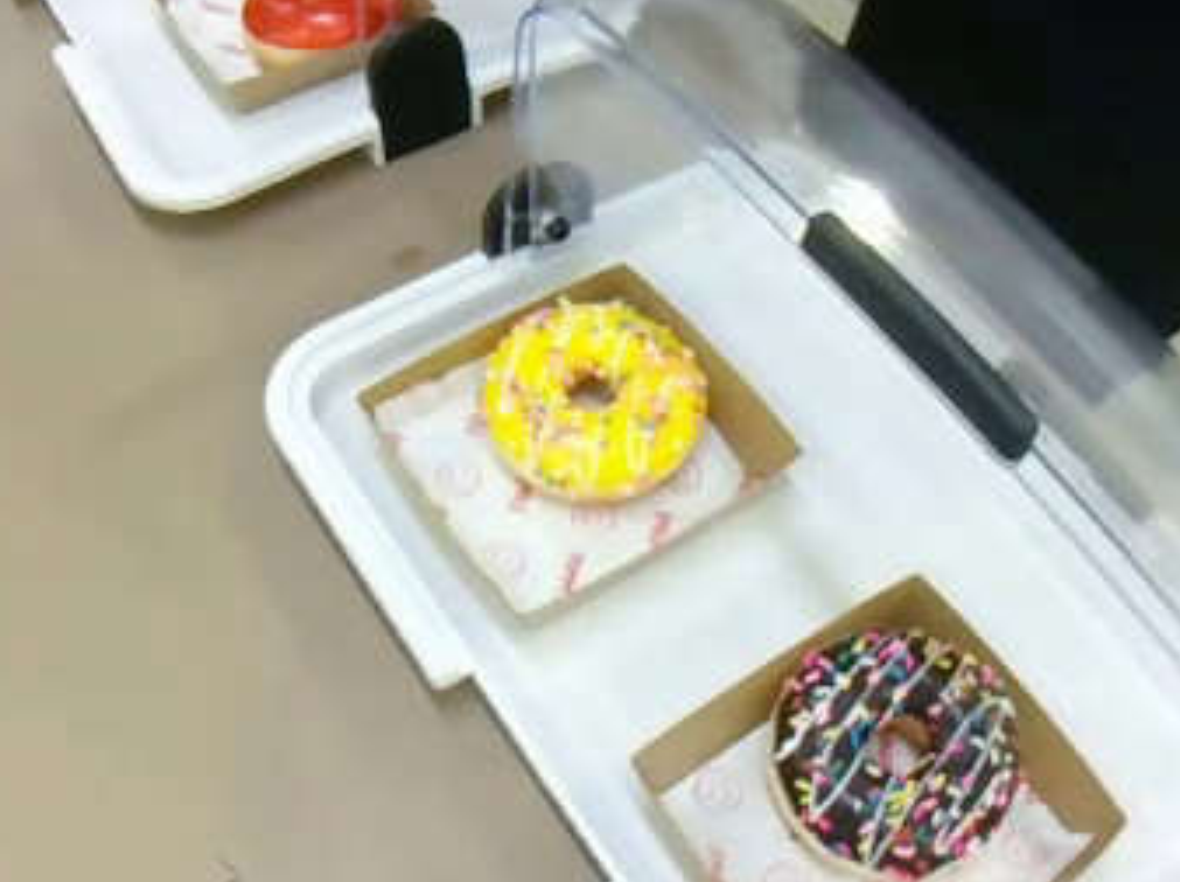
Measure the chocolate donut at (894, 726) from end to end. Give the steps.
Physical size ≈ 9.1 cm
Endpoints: (898, 631), (898, 876)
Size in pixels = 876 - 631 = 245 px
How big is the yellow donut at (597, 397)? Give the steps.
Physical size ≈ 9.2 cm
Endpoints: (484, 400), (705, 400)
Size in pixels = 705 - 484 = 221 px
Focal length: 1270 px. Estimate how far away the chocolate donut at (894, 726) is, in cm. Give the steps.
Depth = focal length · physical size / size in pixels = 1270 · 9.1 / 245 = 47.2 cm
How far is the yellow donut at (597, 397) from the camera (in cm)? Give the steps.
Depth = focal length · physical size / size in pixels = 1270 · 9.2 / 221 = 52.9 cm
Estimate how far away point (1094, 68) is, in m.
0.62
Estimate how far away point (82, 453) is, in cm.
54.8
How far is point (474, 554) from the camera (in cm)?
51.2
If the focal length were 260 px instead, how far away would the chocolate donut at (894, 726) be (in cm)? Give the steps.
Depth = focal length · physical size / size in pixels = 260 · 9.1 / 245 = 9.7 cm
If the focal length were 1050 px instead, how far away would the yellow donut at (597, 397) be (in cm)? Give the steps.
Depth = focal length · physical size / size in pixels = 1050 · 9.2 / 221 = 43.7 cm
